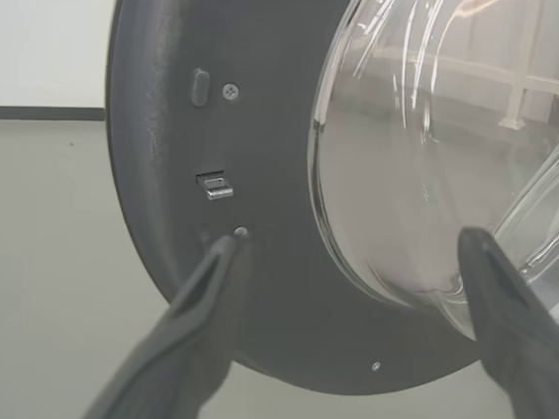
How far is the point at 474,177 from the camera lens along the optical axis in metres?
0.29

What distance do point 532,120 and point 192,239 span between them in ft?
0.72

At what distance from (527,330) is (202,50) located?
0.18 m

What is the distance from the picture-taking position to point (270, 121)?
23.6 cm

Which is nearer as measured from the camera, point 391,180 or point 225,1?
point 225,1

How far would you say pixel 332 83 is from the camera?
24.0cm

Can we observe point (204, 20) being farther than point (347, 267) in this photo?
No

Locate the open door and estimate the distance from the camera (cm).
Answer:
[210,11], 20.3 cm

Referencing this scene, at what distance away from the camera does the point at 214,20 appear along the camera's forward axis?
0.672ft

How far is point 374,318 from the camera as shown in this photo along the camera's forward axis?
0.34m

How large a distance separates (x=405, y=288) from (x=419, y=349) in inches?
3.32

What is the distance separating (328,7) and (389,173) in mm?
99

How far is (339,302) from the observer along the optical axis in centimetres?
31.4

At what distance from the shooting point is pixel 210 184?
0.23 metres

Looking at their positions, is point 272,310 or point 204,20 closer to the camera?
point 204,20

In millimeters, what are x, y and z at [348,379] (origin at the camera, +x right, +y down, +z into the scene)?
(52, 126, 356)

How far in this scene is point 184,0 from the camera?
0.20 meters

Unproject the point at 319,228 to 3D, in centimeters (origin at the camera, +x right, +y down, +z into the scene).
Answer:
(2.3, 1.1, 27.9)
